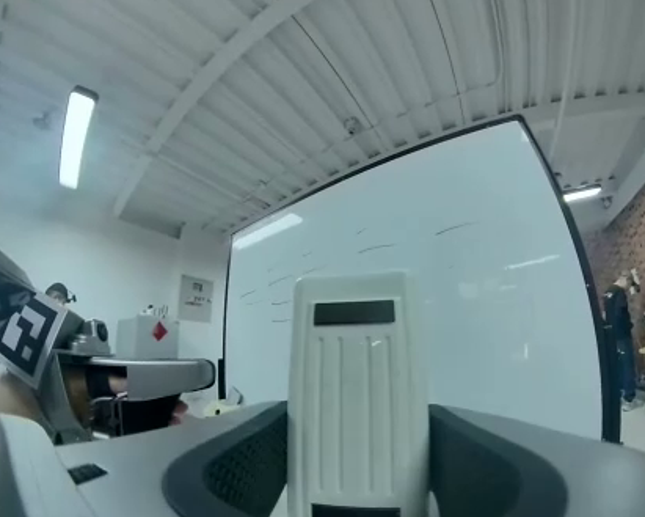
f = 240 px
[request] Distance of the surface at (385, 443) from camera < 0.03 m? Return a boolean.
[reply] false
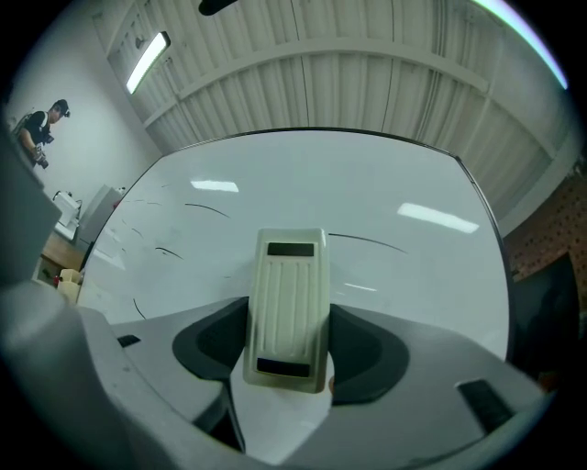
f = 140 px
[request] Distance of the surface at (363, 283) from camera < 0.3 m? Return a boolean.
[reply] true
